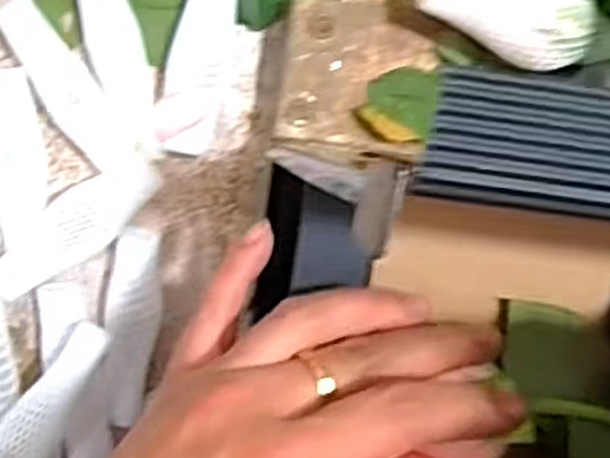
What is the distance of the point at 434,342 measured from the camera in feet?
0.840

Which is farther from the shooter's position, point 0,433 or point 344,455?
point 0,433

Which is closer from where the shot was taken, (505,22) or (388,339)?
(388,339)

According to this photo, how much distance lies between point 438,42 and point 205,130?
4.10 inches

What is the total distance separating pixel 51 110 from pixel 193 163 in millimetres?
68

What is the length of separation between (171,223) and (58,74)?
84 mm

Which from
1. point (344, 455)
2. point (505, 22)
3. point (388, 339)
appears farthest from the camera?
point (505, 22)

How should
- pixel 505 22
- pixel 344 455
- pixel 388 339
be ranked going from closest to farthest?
pixel 344 455 → pixel 388 339 → pixel 505 22

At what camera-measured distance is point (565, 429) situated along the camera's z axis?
272mm

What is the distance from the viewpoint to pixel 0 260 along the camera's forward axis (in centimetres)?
33.9

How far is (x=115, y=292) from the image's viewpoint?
1.144 feet

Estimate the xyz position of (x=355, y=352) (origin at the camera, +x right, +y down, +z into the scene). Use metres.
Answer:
(0.014, 0.036, 0.246)

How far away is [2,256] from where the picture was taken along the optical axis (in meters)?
0.340

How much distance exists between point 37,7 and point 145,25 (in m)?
0.048

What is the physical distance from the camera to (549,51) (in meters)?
0.322

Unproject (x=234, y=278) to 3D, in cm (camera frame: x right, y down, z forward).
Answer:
(-2.4, 1.7, 27.2)

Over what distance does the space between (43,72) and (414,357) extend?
194 millimetres

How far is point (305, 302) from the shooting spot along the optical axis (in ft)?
0.820

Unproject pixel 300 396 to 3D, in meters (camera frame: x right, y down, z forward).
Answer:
(-0.002, 0.047, 0.234)

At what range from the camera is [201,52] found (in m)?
0.344

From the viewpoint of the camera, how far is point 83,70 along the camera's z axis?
1.109 feet

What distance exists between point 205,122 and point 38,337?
12.2 centimetres

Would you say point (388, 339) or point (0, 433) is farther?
point (0, 433)
